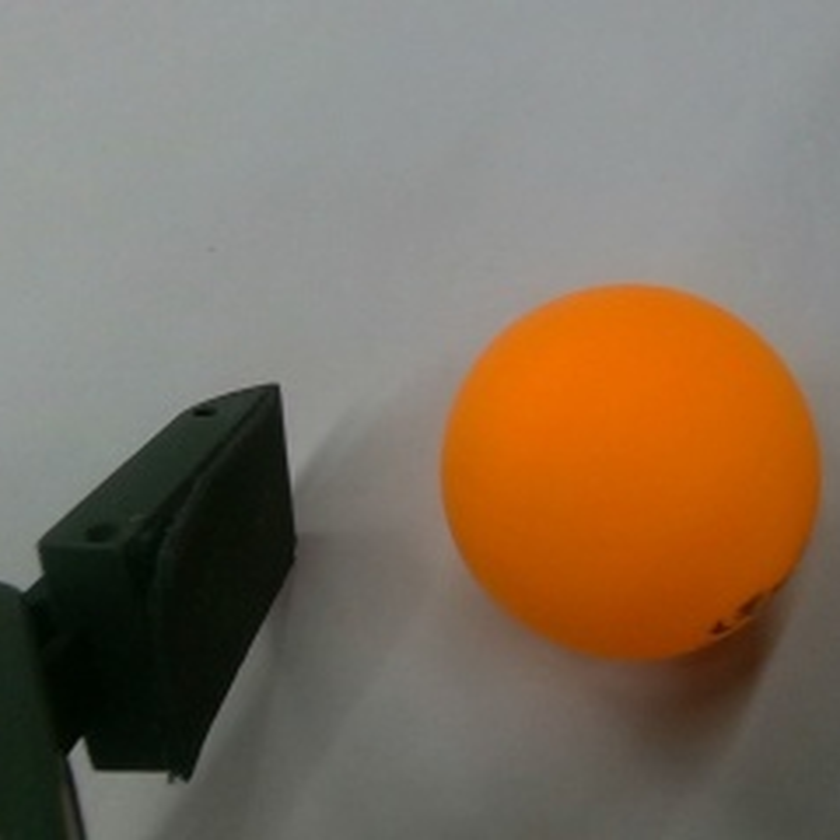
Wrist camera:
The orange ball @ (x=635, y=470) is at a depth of 6.6 centimeters.
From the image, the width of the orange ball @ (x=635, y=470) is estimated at 3.7 centimeters.
